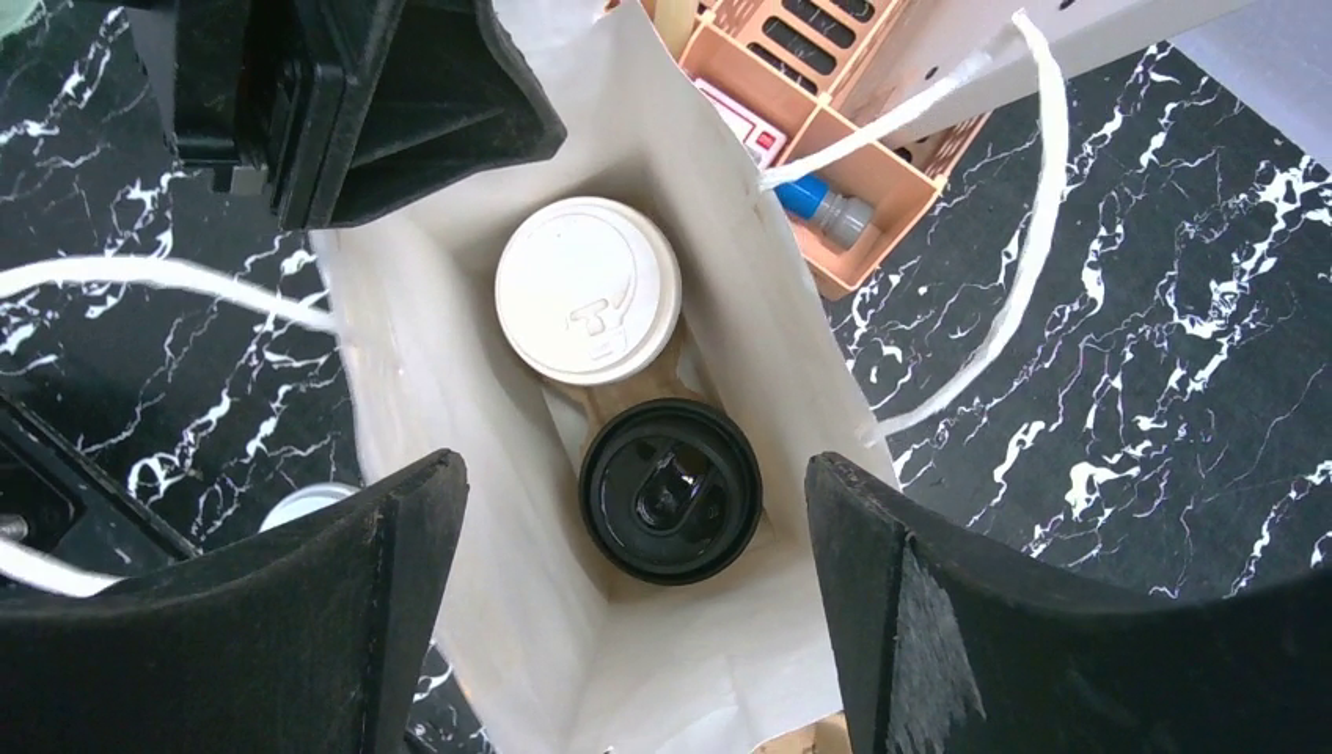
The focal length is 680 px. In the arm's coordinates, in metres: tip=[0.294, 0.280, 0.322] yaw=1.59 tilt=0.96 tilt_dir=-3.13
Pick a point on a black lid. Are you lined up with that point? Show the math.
Black lid: at (668, 483)
Going straight down, the gripper lands at: (643, 454)
Gap right in the picture ~ 0.012 m
Gap up in the picture ~ -0.012 m
Picture right, in the arm's axes = (cos(yaw), sin(yaw)) = (cos(1.59), sin(1.59)) = (-0.019, 1.000)
Picture up, in the arm's axes = (-sin(yaw), cos(yaw)) = (-1.000, -0.019)
Move = gap right * picture right + gap up * picture up = 0.012 * (-0.019, 1.000) + (-0.012) * (-1.000, -0.019) = (0.012, 0.012) m
New position = tip + move = (0.294, 0.280) + (0.012, 0.012) = (0.306, 0.292) m
Distance to move = sqrt(0.012**2 + 0.012**2) = 0.017 m
Lined up (within 0.02 m)? 0.017 < 0.02, so yes
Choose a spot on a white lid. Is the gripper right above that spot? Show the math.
White lid: at (589, 267)
Going straight down, the gripper lands at: (643, 454)
Gap right in the picture ~ -0.024 m
Gap up in the picture ~ 0.086 m
Picture right, in the arm's axes = (cos(yaw), sin(yaw)) = (cos(1.59), sin(1.59)) = (-0.019, 1.000)
Picture up, in the arm's axes = (-sin(yaw), cos(yaw)) = (-1.000, -0.019)
Move = gap right * picture right + gap up * picture up = -0.024 * (-0.019, 1.000) + 0.086 * (-1.000, -0.019) = (-0.086, -0.026) m
New position = tip + move = (0.294, 0.280) + (-0.086, -0.026) = (0.208, 0.254) m
Distance to move = sqrt((-0.086)**2 + (-0.026)**2) = 0.090 m
Lined up (within 0.02 m)? 0.090 >= 0.02, so no
